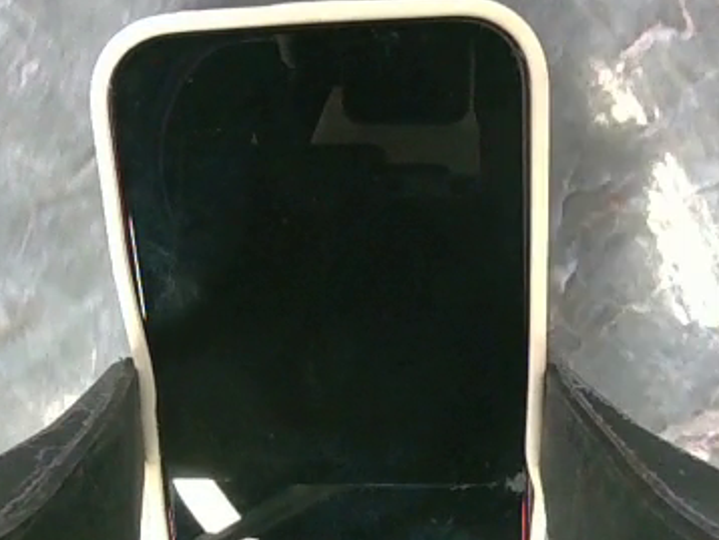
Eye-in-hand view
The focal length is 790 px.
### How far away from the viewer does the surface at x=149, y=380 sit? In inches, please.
5.6 inches

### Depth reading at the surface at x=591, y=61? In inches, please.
5.3 inches

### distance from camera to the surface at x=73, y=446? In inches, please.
4.1 inches

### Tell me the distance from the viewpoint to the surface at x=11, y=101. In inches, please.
6.1 inches

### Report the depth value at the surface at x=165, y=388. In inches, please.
5.2 inches

